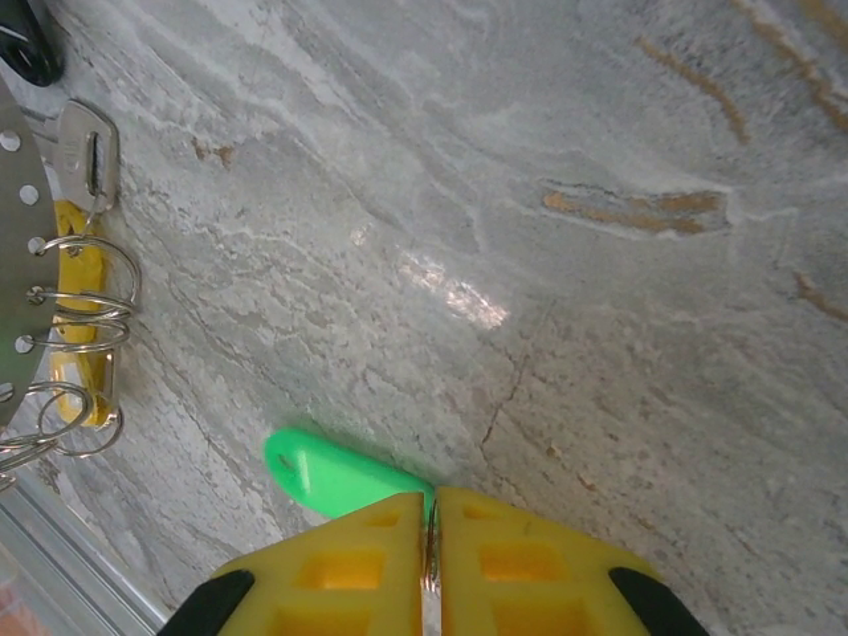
1. From the camera's view, which of right or left makes the statement 'the green key near 331,473 lies to the ___ of the yellow-headed key near 77,284' untrue?
A) left B) right
A)
2. In the camera image, which way should you not move to go from the green key near 331,473 toward the yellow-headed key near 77,284, left or right?
A) left B) right
B)
